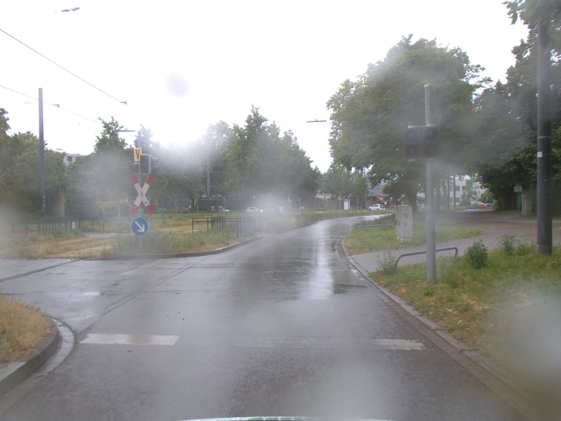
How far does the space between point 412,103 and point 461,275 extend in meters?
27.9

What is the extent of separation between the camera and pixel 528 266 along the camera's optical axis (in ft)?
33.5

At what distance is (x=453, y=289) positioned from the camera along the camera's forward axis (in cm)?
913

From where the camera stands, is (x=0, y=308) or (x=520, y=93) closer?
(x=0, y=308)

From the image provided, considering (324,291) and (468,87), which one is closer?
(324,291)

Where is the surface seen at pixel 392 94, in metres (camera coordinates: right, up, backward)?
(7.36, 7.26, -37.30)

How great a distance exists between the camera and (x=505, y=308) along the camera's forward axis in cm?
758

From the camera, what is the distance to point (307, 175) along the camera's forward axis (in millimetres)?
50847

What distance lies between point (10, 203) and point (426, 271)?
43.9 meters

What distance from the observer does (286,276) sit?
12526 millimetres

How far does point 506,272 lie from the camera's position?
10283mm

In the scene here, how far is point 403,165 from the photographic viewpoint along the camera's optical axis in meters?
37.7

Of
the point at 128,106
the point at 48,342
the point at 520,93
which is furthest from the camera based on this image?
the point at 520,93

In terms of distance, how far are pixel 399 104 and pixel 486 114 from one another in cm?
555

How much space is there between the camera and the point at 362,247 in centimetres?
2036

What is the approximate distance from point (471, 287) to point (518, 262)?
9.36 feet

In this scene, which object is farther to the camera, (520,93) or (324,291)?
(520,93)

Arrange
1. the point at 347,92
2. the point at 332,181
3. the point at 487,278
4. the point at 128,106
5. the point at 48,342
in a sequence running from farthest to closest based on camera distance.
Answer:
the point at 332,181 > the point at 347,92 > the point at 128,106 > the point at 487,278 > the point at 48,342

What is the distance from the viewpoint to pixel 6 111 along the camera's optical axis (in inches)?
1689

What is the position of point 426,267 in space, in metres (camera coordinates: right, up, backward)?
(3.03, -1.13, -11.87)

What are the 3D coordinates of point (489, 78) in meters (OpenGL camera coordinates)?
(14.24, 8.58, -38.96)

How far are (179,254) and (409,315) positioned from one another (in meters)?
10.7

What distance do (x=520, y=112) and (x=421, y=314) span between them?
1232 inches
